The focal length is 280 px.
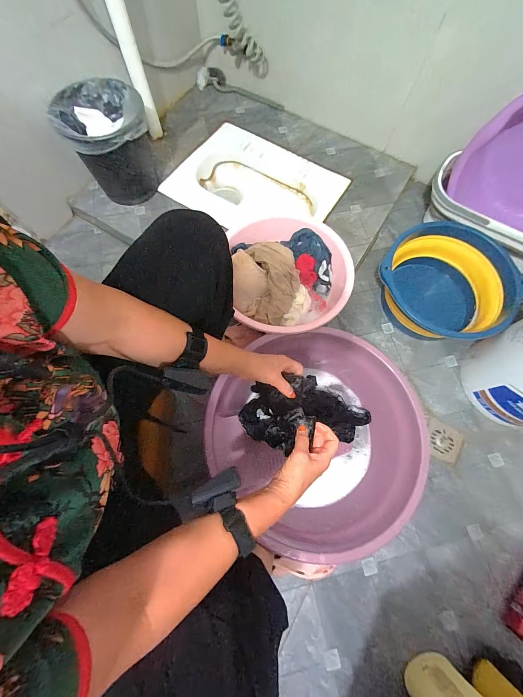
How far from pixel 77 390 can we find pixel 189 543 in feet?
0.720

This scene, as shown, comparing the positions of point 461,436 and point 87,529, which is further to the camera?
point 461,436

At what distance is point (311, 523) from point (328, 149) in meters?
1.238

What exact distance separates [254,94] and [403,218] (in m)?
0.777

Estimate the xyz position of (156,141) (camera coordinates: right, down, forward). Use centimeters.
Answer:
(-40.5, -80.2, 108.8)

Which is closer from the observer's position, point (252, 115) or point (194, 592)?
point (194, 592)

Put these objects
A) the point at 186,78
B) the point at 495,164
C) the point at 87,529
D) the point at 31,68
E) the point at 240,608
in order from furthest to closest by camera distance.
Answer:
1. the point at 186,78
2. the point at 495,164
3. the point at 31,68
4. the point at 240,608
5. the point at 87,529

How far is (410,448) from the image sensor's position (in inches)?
25.68

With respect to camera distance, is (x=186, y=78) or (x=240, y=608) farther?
(x=186, y=78)

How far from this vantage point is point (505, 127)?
0.808 metres

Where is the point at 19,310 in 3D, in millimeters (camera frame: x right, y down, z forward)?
(-180, -28, 208)

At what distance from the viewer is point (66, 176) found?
872mm

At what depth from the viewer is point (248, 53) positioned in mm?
1007

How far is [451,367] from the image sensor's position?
847 mm

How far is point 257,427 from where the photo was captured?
1.999 feet

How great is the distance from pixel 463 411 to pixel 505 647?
20.62 inches

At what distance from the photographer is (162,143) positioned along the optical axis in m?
1.091

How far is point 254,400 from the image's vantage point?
2.210 feet

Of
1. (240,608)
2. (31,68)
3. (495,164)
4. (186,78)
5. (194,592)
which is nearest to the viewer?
(194,592)

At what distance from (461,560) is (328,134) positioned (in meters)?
1.417

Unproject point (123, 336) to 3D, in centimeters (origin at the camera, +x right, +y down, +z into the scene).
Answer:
(-17.6, -1.5, 35.8)

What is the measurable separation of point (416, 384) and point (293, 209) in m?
0.766

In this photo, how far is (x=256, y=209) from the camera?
1.123 m
